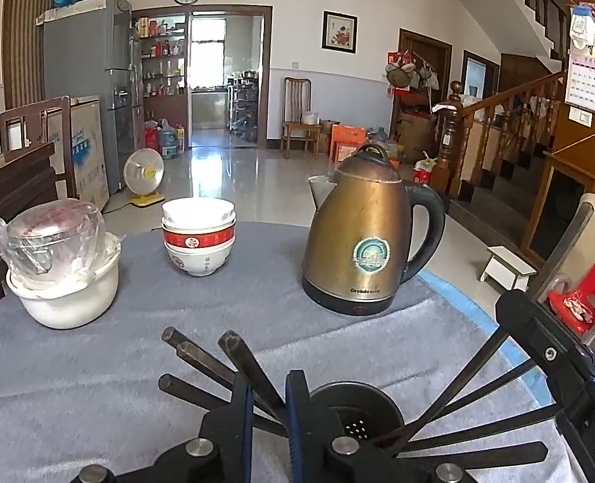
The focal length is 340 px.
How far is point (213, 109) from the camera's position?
4559 mm

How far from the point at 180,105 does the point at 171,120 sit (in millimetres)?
238

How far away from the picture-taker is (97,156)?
2111 millimetres

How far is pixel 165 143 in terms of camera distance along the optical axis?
3.768 m

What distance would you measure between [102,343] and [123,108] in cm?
298.3

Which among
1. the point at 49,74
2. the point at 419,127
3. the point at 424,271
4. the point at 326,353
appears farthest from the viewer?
the point at 419,127

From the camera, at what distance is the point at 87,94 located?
219.9 cm

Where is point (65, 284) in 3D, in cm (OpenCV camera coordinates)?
(-28.2, 4.4, 34.8)

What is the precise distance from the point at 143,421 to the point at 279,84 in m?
4.596

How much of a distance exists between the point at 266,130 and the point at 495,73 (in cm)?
416.8

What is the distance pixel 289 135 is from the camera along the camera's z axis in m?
4.418

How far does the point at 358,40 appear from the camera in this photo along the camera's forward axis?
4180 millimetres

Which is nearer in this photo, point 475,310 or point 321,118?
point 475,310

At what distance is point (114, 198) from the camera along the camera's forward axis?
100.80 inches

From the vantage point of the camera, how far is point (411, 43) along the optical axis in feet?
14.222

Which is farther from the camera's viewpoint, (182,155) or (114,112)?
(182,155)

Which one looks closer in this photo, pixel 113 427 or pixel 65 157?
pixel 113 427

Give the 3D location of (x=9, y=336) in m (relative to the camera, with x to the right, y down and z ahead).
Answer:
(-0.416, 0.122, 0.350)

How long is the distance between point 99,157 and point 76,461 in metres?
2.411

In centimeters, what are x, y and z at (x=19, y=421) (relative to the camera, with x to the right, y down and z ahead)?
(-30.4, 18.6, 24.2)

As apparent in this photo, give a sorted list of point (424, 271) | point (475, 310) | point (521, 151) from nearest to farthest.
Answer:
1. point (475, 310)
2. point (424, 271)
3. point (521, 151)

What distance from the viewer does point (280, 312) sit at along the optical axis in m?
0.482

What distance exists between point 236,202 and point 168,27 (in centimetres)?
292.4
